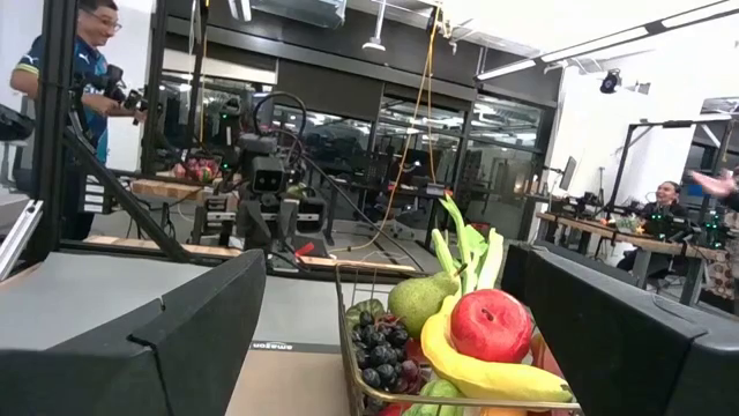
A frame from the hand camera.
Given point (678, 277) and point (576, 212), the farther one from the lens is point (576, 212).
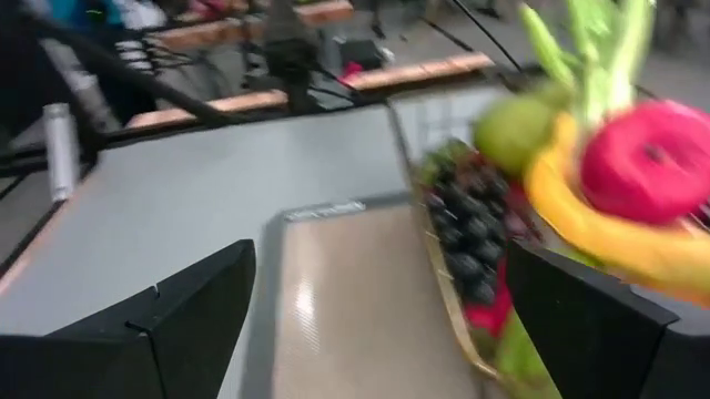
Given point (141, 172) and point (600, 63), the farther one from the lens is point (141, 172).
